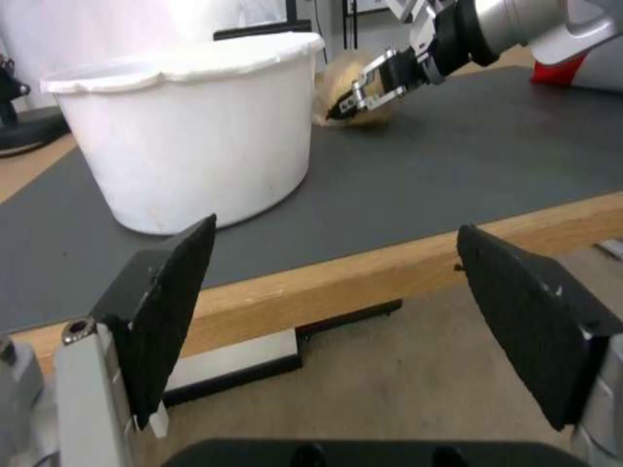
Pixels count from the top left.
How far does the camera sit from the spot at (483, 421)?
Approx. 98.7 centimetres

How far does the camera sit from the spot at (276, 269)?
Approx. 21.6 centimetres

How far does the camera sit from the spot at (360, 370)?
Approx. 116.6 centimetres

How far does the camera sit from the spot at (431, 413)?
Approx. 102.6 centimetres

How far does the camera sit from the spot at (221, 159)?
Approx. 23.1 centimetres

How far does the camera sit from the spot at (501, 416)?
Approx. 99.4 centimetres

